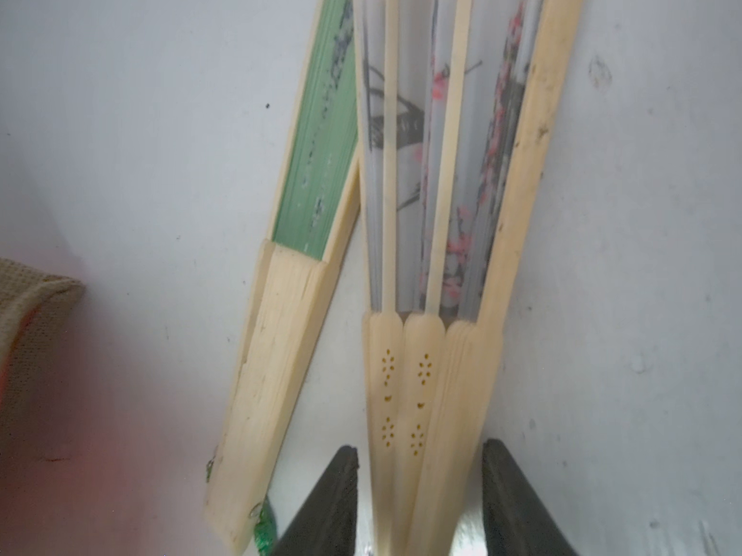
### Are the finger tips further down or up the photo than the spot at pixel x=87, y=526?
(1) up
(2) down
1

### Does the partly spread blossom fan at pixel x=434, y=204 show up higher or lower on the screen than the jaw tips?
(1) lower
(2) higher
2

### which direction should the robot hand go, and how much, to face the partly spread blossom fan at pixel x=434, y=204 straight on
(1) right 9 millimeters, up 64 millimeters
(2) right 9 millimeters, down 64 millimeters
1

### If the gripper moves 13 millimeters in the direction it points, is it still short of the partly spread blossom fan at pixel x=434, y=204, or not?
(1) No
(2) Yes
2

